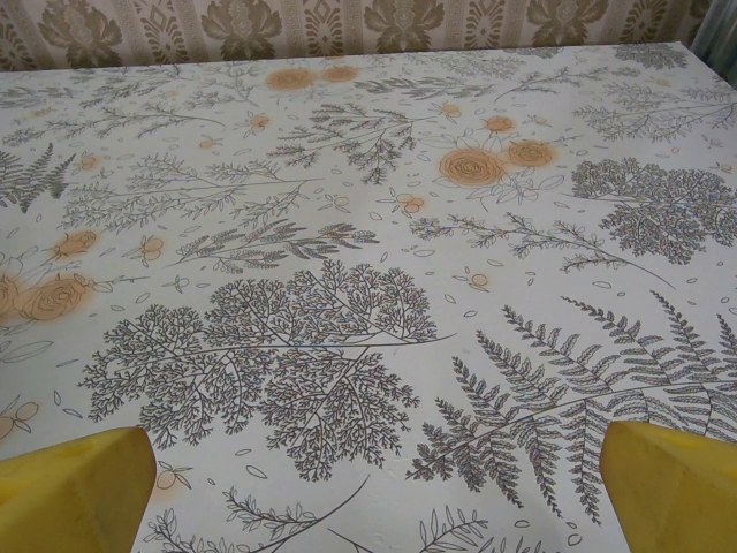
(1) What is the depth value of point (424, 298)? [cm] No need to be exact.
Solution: The depth is 22 centimeters.
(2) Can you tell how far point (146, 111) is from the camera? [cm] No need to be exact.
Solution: Around 34 centimeters.
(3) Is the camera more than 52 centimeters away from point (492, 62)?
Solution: No
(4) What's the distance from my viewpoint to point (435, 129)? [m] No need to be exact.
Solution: Somewhere near 0.31 meters.
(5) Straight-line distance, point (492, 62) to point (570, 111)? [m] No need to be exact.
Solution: About 0.09 meters.
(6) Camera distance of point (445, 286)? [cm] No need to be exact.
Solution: Roughly 22 centimeters from the viewpoint.
